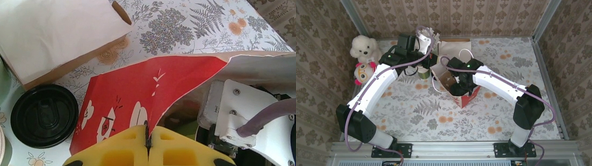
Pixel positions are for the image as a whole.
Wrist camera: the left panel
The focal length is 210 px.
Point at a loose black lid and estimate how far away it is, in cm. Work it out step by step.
Pixel: (44, 115)
Edge pixels: (31, 89), (58, 143)
Apparent size = √((58 − 31)² + (143 − 89)²) = 60 px
Real size ≈ 8.9 cm
Depth = focal length × real size / apparent size = 210 × 8.9 / 60 = 31.1 cm
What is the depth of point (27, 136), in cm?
29.4
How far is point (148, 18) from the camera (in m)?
0.48
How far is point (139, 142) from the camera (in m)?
0.07
